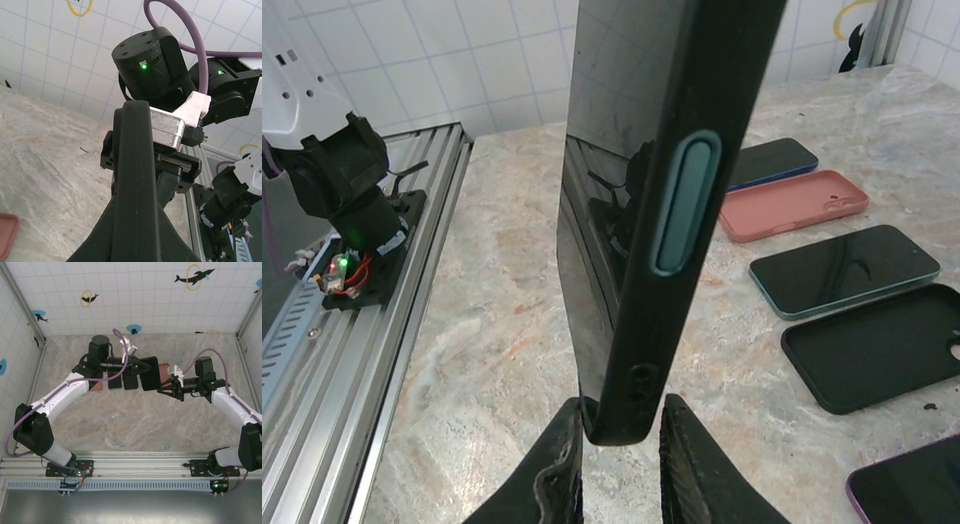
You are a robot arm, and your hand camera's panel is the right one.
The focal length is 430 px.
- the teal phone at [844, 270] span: 150 mm
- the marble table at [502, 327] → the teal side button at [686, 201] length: 358 mm
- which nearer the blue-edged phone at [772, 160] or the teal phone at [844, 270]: the teal phone
